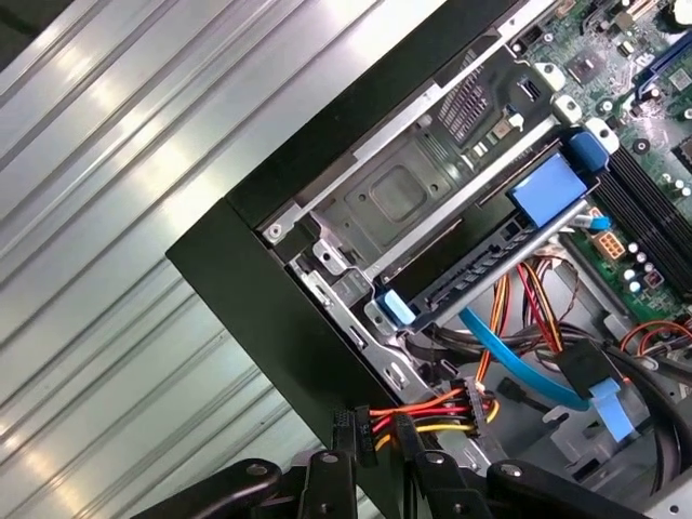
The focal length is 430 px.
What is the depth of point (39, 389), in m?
0.37
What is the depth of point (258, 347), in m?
0.18
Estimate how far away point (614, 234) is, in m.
0.32
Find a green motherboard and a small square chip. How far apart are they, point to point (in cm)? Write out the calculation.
Green motherboard: pixel (570, 40), depth ≈ 31.3 cm
Small square chip: pixel (585, 67), depth ≈ 31.2 cm
Offset in the image plane ≈ 2.3 cm
Depth offset = 31.3 − 31.2 = 0.1 cm
Distance = √(offset in the image plane² + depth offset²) = √(2.3² + 0.1²) = 2.3 cm
